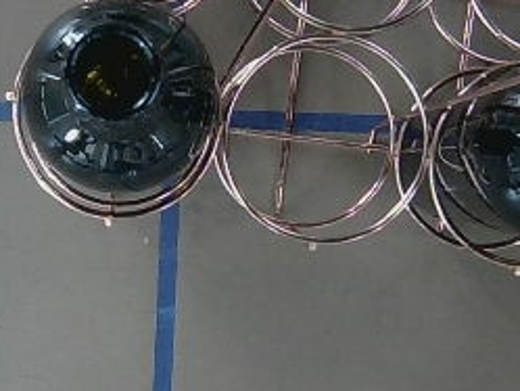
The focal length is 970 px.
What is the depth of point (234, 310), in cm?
51.7
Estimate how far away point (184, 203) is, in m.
0.511
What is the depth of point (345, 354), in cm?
52.1
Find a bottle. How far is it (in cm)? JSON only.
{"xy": [115, 88], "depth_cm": 25.4}
